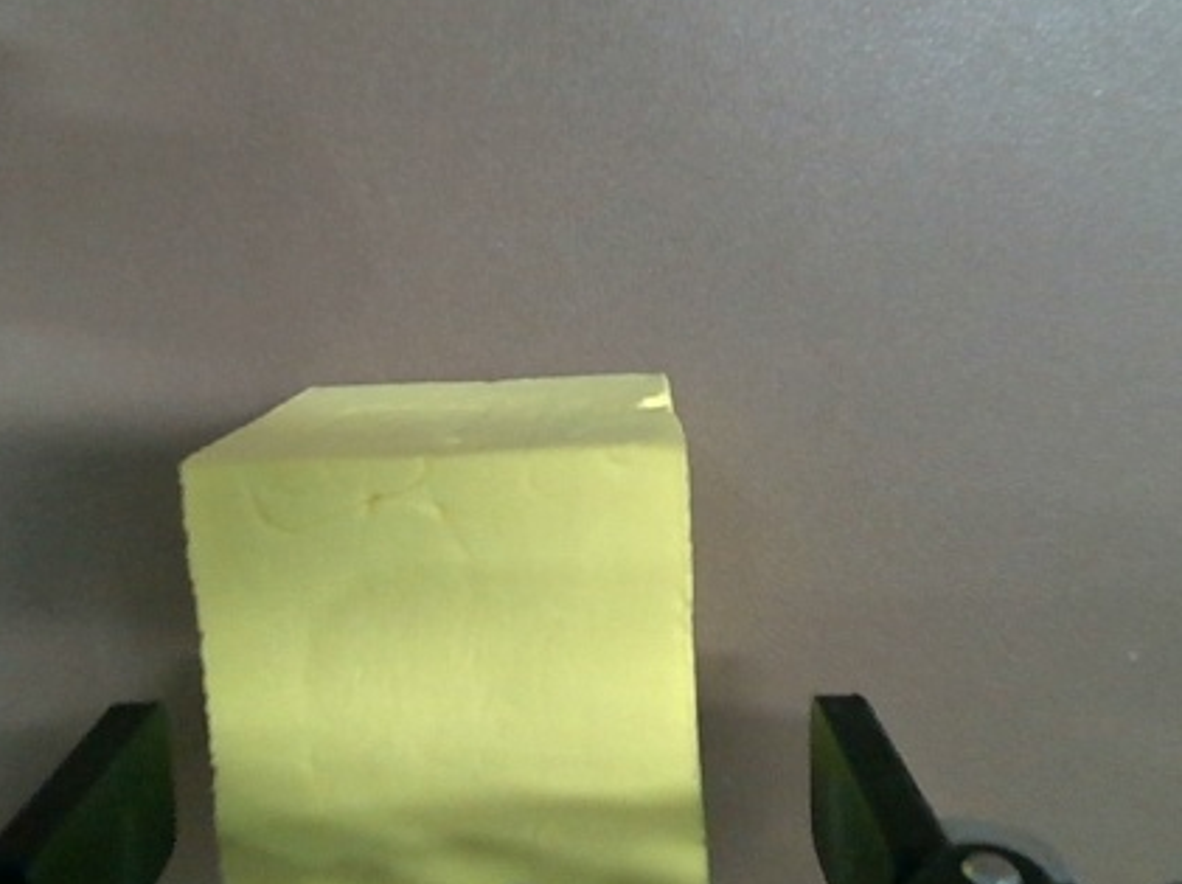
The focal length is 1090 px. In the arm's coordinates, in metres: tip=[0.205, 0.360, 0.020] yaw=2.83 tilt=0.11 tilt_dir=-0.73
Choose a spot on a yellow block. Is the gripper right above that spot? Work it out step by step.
Yellow block: pixel (453, 635)
Where the gripper would land: (494, 713)
Offset right in the image ≈ 0.001 m
Offset up in the image ≈ 0.027 m
Image right, in the arm's axes = (cos(yaw), sin(yaw)) = (cos(2.83), sin(2.83)) = (-0.952, 0.307)
Image up, in the arm's axes = (-sin(yaw), cos(yaw)) = (-0.307, -0.952)
Move = offset right · image right + offset up · image up = 0.001 · (-0.952, 0.307) + 0.027 · (-0.307, -0.952) = (-0.009, -0.025) m
New position = tip + move = (0.205, 0.360) + (-0.009, -0.025) = (0.196, 0.335) m
Distance to move = √((-0.009)² + (-0.025)²) = 0.027 m
Lined up (within 0.02 m)? 0.027 ≥ 0.02, so no
